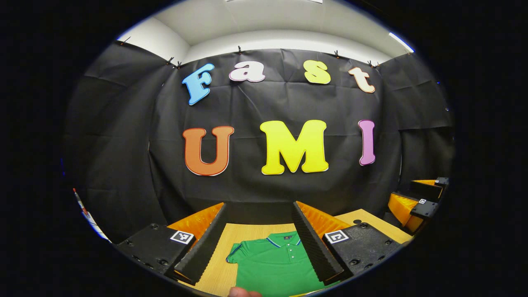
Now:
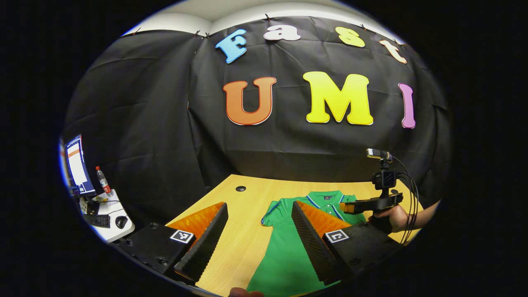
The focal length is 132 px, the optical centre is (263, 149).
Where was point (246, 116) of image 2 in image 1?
[204, 167]
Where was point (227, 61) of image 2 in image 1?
[190, 102]
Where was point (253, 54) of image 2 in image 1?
[215, 97]
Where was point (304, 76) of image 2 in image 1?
[261, 126]
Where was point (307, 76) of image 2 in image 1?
[264, 127]
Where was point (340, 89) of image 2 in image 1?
[295, 139]
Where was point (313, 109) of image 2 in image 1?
[268, 162]
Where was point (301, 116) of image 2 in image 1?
[257, 168]
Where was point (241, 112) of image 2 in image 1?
[198, 162]
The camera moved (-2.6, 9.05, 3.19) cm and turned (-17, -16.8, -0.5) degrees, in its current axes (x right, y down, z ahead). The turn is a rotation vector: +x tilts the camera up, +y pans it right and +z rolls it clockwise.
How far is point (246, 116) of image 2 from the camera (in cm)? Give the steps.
Match in image 1: (204, 167)
Lens distortion: too large to triangulate
Depth ≈ 64.7 cm
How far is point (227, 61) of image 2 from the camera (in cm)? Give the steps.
Match in image 1: (190, 102)
Lens distortion: too large to triangulate
Depth ≈ 61.4 cm
